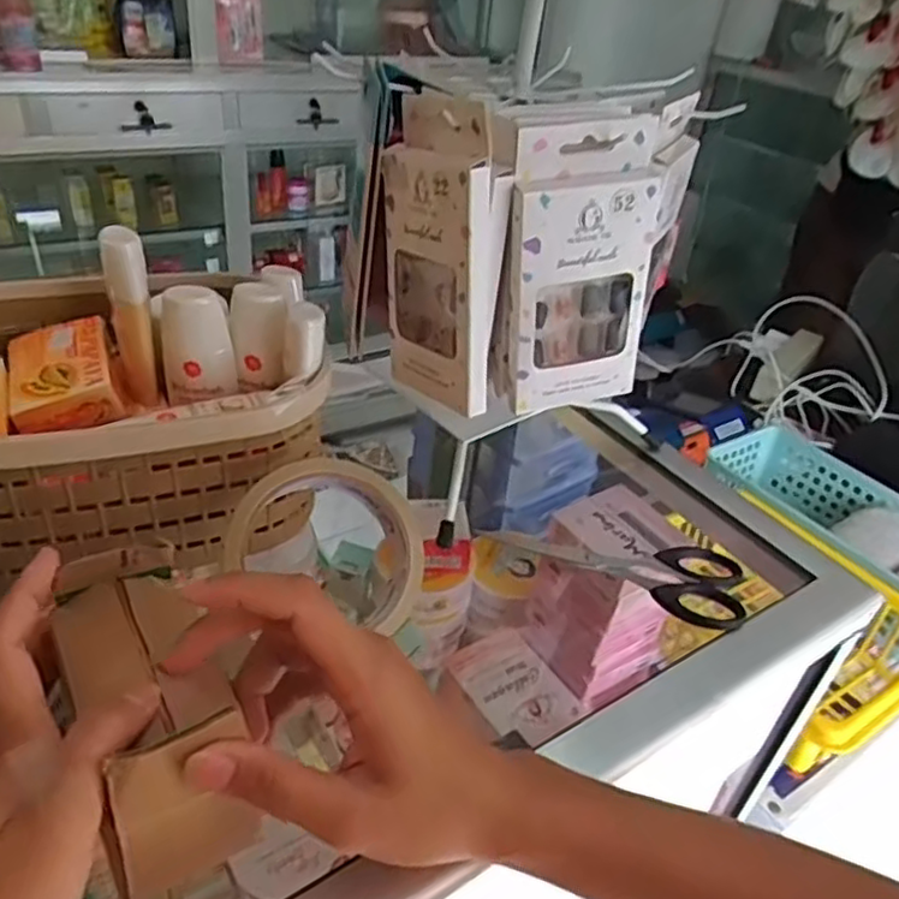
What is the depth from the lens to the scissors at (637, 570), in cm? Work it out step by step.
Edge pixels: (488, 531), (730, 630)
Physical span across the view ≈ 15.4 cm
Span in pixels = √((730 - 488)² + (630 - 531)²) = 261 px
Focal length ≈ 780 px
Depth = focal length × physical span / span in pixels = 780 × 15.4 / 261 = 46.0 cm
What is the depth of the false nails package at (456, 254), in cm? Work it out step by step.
Edge pixels: (464, 97), (428, 397)
Physical span across the view ≈ 14.8 cm
Span in pixels = √((464 - 428)² + (397 - 97)²) = 302 px
Depth = focal length × physical span / span in pixels = 780 × 14.8 / 302 = 38.2 cm
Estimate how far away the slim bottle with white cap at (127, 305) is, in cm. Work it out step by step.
Edge pixels: (117, 225), (147, 407)
Physical span across the view ≈ 9.7 cm
Span in pixels = √((147 - 117)² + (407 - 225)²) = 184 px
Depth = focal length × physical span / span in pixels = 780 × 9.7 / 184 = 41.1 cm
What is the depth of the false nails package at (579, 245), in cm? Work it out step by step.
Edge pixels: (590, 118), (568, 405)
Physical span across the view ≈ 14.1 cm
Span in pixels = √((590 - 568)² + (405 - 118)²) = 288 px
Depth = focal length × physical span / span in pixels = 780 × 14.1 / 288 = 38.2 cm
